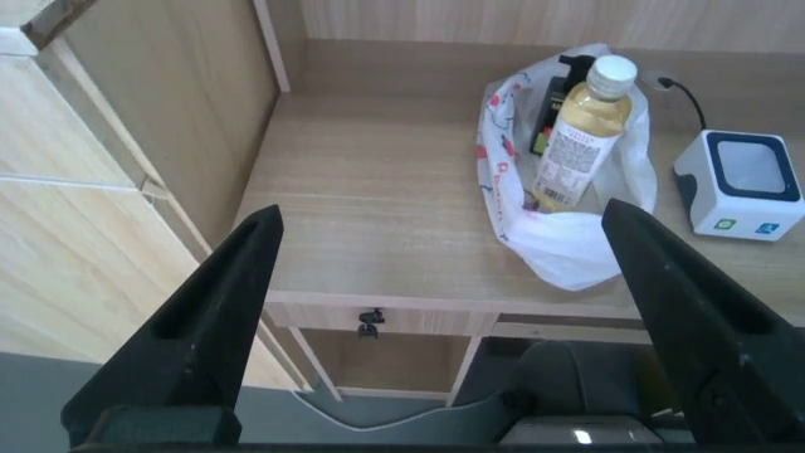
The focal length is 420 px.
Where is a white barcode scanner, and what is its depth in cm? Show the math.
Pixel: (742, 183)
Edge pixels: (735, 238), (743, 132)
Apparent size = √((743 - 735)² + (238 - 132)²) = 106 px
True size ≈ 12.2 cm
Depth = focal length · true size / apparent size = 420 · 12.2 / 106 = 48.3 cm
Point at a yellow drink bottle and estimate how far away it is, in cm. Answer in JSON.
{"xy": [581, 132], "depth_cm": 40.4}
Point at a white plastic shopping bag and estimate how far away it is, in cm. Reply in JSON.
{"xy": [567, 239], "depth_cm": 38.6}
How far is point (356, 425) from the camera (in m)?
1.005
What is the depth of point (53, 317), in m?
0.712
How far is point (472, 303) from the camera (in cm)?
43.2
